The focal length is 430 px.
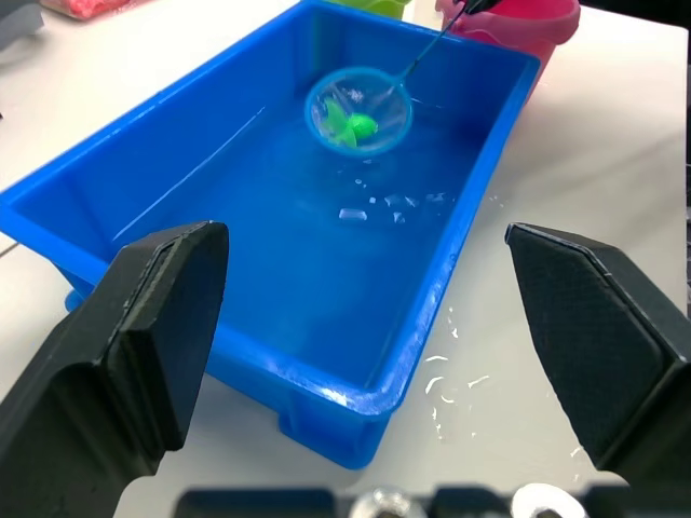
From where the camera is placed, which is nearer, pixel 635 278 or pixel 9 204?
pixel 635 278

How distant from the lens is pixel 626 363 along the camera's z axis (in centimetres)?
6.0

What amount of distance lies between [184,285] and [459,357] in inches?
7.47

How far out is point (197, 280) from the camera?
73 mm

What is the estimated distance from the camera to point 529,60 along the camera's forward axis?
0.305 meters

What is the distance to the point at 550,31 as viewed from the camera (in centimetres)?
31.5

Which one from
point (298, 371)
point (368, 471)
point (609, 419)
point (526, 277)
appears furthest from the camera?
point (368, 471)

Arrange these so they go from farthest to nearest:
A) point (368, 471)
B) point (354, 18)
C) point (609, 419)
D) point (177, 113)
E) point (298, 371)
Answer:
1. point (354, 18)
2. point (177, 113)
3. point (368, 471)
4. point (298, 371)
5. point (609, 419)

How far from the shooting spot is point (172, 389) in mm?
63

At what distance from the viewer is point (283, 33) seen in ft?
1.017

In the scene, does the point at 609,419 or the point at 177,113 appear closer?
the point at 609,419

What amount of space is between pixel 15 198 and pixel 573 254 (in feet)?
0.711

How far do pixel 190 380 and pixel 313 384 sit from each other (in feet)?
0.250

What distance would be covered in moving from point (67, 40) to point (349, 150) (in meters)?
0.371

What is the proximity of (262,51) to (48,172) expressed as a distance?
6.62 inches

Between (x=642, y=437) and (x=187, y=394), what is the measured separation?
0.233ft

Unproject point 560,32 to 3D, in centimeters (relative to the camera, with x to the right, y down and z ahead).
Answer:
(17.4, -17.4, 32.0)

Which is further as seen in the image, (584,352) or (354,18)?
(354,18)

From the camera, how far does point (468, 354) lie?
22.7 centimetres

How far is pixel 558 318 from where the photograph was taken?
0.077 metres

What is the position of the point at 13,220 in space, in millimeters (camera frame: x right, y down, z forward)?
(-138, -14, 175)

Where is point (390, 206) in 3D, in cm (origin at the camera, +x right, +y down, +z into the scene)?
(3.3, -3.2, 27.9)

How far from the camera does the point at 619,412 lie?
6.2 centimetres
